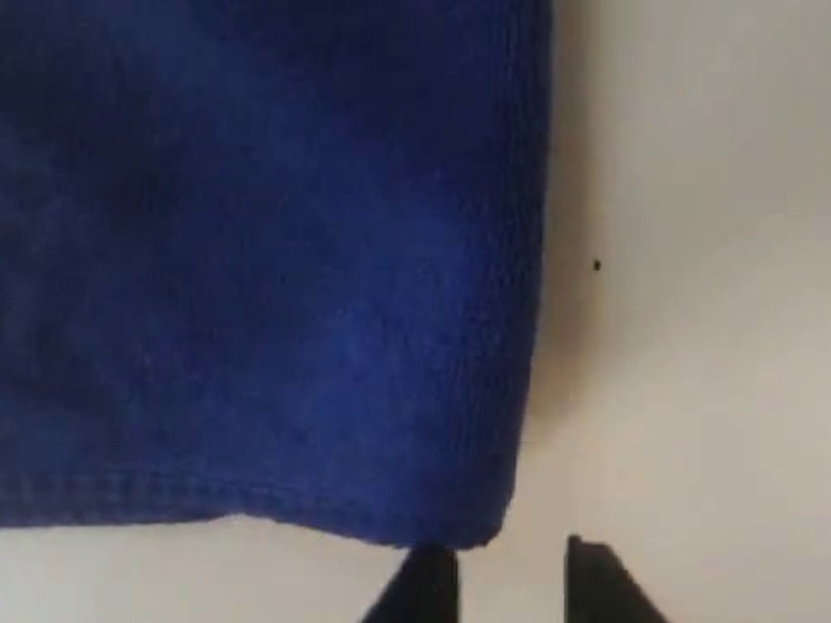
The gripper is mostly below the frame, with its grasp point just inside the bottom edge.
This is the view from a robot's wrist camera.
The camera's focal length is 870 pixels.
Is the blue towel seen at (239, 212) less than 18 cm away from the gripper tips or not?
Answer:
Yep.
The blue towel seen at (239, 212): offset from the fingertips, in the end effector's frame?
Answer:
Left 4.3 cm, up 4.7 cm, forward 4.0 cm.
